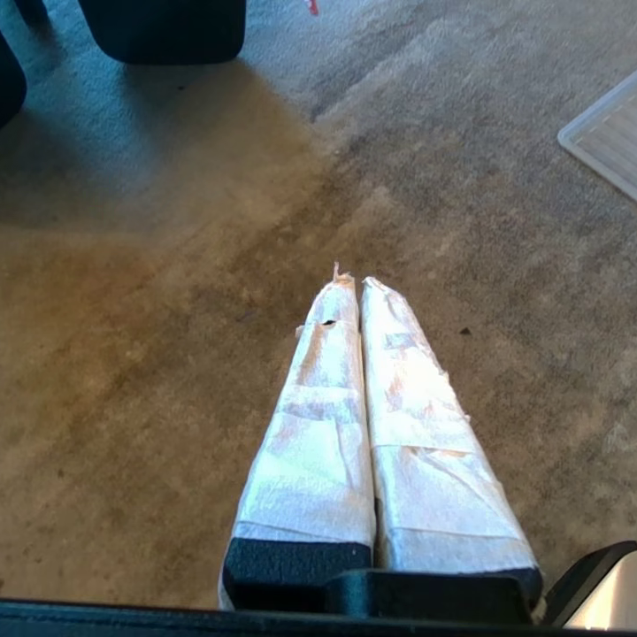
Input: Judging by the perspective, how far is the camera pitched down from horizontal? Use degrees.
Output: 65
